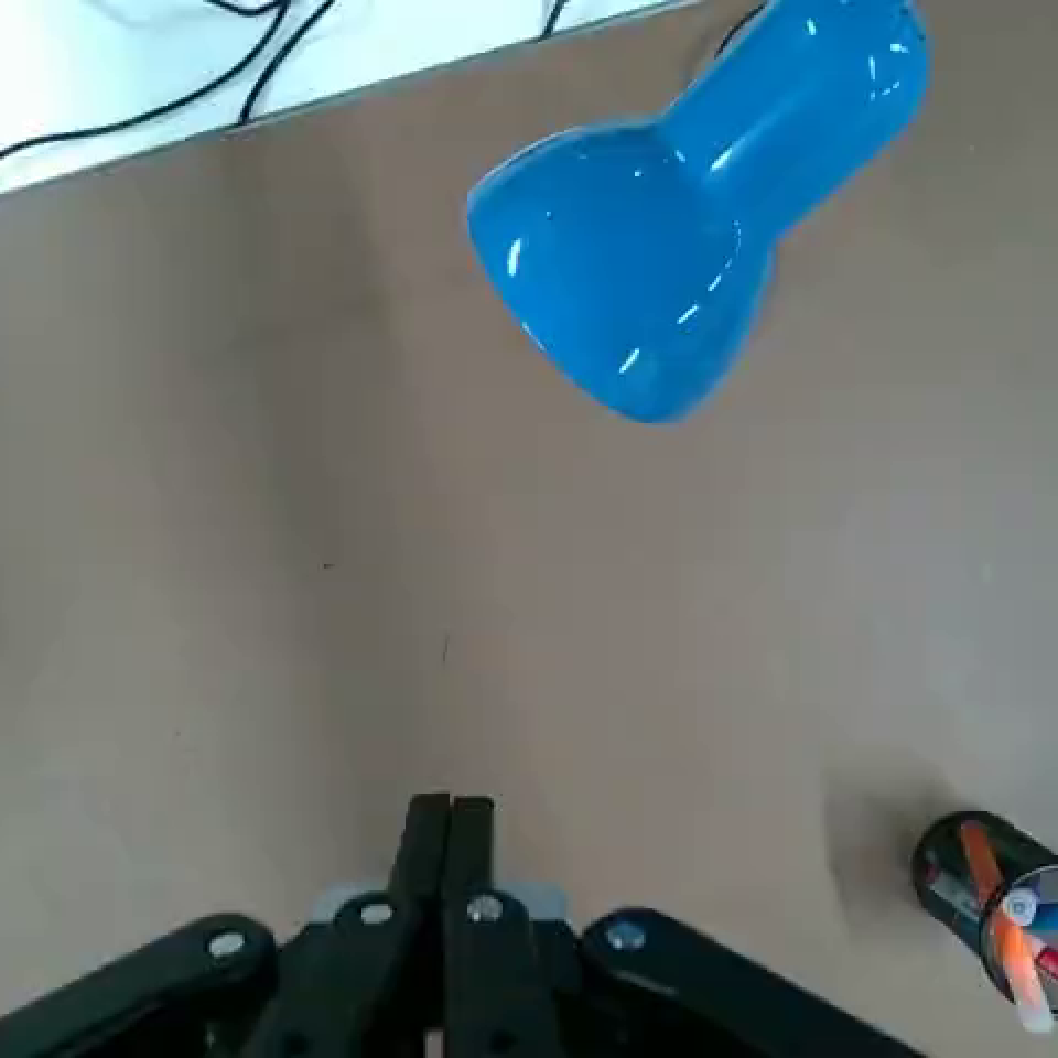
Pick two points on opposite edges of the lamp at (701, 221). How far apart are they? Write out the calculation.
Actual size: about 13.1 cm
Edges: (524, 330), (926, 84)
Size in the image = sqrt((926 - 524)^2 + (330 - 84)^2) = 471 px
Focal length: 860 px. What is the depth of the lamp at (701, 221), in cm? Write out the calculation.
Depth = focal length * actual size / size in the image = 860 * 13.1 / 471 = 23.9 cm
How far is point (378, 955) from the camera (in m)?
0.099
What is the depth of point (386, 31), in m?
0.571
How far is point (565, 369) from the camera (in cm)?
26.6
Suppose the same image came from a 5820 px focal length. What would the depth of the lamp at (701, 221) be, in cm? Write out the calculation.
Depth = focal length * actual size / size in the image = 5820 * 13.1 / 471 = 161.9 cm
